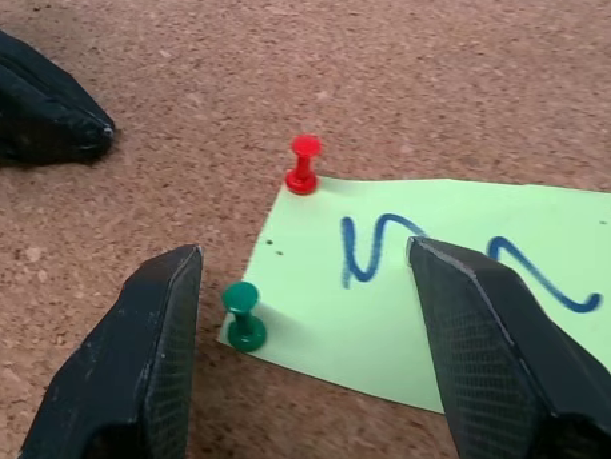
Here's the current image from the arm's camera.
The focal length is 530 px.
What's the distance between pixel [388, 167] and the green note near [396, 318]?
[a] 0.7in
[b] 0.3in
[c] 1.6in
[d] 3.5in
c

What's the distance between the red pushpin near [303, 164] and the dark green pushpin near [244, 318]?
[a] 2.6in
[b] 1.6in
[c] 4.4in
b

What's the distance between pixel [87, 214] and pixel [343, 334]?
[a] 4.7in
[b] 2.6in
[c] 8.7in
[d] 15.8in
b

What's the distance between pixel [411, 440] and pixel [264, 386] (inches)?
1.1in.

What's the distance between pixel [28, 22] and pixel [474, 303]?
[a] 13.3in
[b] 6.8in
b

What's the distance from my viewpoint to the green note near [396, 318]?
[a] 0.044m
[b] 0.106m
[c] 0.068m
b

